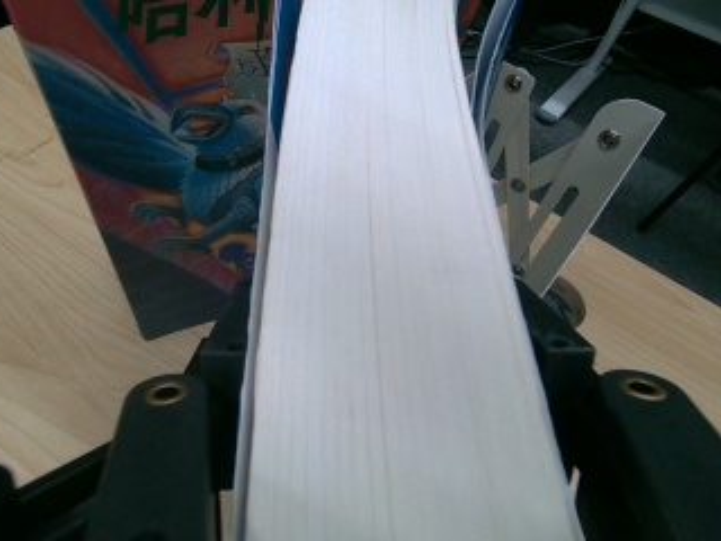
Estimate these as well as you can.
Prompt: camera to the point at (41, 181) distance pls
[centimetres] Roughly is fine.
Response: 35 cm.

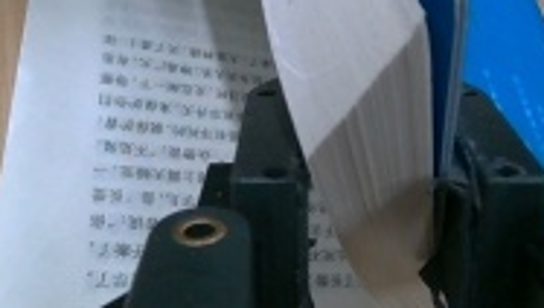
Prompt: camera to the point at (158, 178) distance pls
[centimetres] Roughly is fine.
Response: 18 cm.

